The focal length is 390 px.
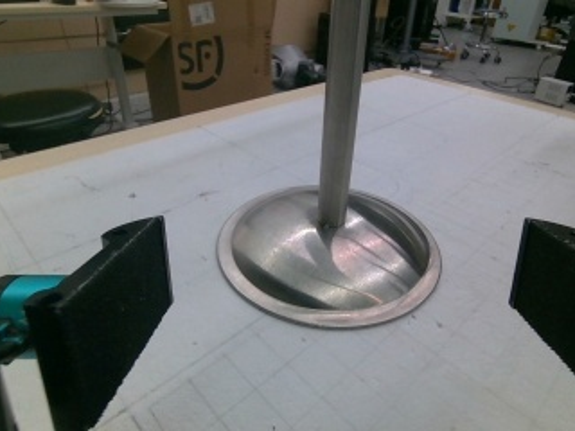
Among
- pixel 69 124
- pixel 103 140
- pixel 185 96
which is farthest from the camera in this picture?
pixel 185 96

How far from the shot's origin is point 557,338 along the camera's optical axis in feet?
0.259

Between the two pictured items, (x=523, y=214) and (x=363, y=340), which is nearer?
(x=363, y=340)

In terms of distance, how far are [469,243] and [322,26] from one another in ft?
10.691

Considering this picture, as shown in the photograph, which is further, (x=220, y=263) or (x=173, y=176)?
(x=173, y=176)

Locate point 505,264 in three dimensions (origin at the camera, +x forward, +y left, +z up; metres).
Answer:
(0.252, -0.145, -0.033)

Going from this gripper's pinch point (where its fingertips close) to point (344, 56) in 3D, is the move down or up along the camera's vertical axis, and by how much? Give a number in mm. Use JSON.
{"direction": "up", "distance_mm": 88}

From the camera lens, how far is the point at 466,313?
0.711 ft

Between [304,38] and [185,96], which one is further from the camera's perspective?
[304,38]

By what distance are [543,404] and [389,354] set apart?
7.1 centimetres

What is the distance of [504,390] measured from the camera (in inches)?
6.97

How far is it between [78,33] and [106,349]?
7.043 ft

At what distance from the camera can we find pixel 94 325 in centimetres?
6.4

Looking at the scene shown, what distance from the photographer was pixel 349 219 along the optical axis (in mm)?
280

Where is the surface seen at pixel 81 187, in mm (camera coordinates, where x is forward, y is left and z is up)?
(322, 167, 23)

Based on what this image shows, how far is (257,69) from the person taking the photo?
1834mm

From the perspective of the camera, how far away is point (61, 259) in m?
0.248

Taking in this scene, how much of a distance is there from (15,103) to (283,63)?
1.753 m

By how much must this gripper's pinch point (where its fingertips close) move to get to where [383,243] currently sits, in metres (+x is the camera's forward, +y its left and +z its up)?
(0.149, -0.051, -0.011)

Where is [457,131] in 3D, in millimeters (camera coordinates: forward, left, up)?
(452, -201, 99)

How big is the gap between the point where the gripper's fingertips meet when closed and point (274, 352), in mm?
103

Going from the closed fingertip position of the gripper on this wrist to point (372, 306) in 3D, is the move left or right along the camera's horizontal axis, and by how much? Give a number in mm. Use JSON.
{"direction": "right", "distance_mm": 34}

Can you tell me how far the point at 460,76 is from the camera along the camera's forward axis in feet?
10.454

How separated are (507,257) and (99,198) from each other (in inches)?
11.93

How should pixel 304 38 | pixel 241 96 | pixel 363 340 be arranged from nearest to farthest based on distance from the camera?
1. pixel 363 340
2. pixel 241 96
3. pixel 304 38

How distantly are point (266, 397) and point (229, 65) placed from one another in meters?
1.729

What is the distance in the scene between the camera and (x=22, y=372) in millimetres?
183
